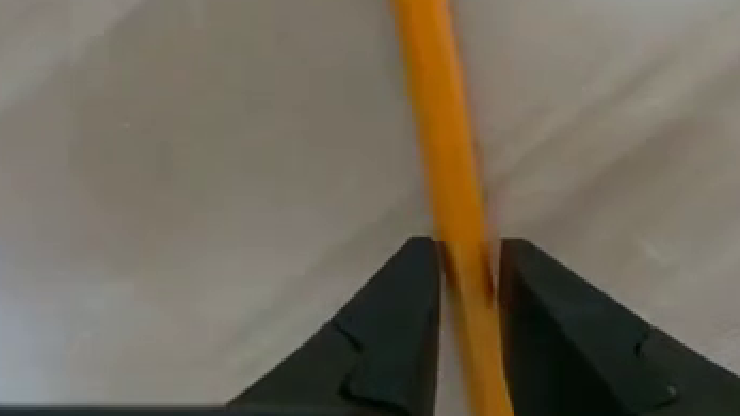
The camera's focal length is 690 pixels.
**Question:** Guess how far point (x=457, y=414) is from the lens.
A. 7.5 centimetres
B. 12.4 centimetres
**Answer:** B

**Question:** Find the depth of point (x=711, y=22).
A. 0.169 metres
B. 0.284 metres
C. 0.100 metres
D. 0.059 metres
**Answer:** C

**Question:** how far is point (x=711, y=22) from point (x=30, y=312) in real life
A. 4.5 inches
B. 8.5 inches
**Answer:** A

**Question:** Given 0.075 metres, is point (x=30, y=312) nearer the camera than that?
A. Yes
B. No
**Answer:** B

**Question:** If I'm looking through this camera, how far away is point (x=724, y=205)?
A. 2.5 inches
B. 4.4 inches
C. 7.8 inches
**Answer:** B

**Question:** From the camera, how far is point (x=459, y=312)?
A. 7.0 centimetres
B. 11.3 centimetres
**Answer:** B

